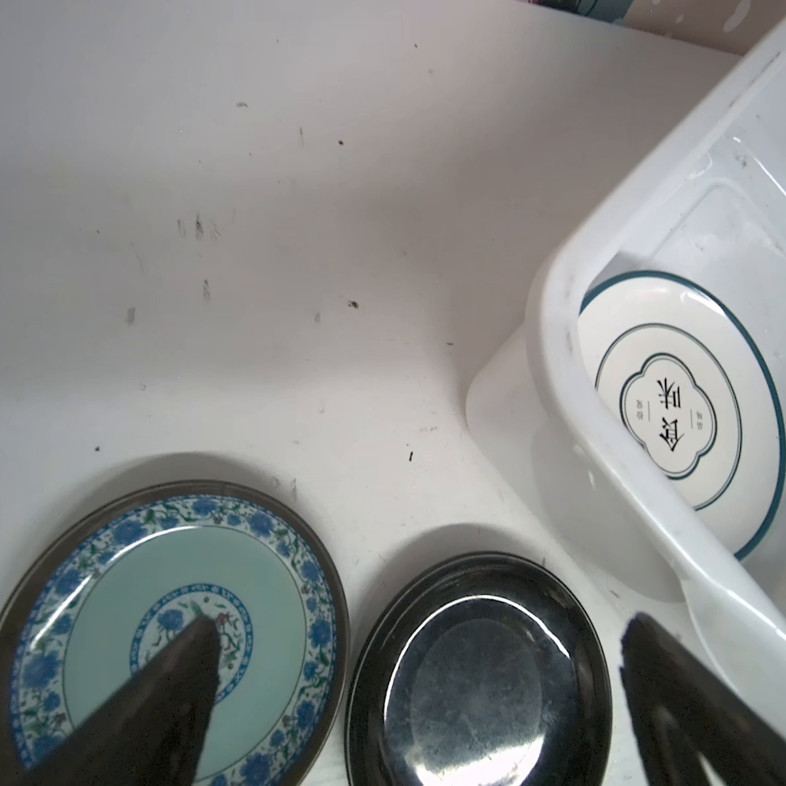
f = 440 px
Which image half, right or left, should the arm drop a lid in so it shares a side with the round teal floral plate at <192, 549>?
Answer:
left
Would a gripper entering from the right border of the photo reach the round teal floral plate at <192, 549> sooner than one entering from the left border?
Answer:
no
